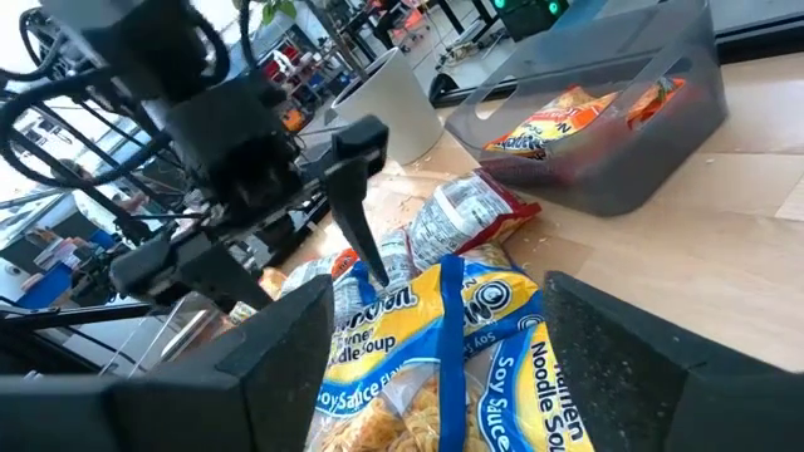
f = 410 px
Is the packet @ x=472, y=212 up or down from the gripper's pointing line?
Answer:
down
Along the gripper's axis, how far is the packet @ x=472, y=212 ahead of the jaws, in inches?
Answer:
9
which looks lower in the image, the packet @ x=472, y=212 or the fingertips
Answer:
the fingertips
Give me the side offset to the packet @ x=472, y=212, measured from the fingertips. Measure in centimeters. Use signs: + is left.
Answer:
-5
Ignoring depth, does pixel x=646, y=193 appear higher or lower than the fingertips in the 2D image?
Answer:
higher
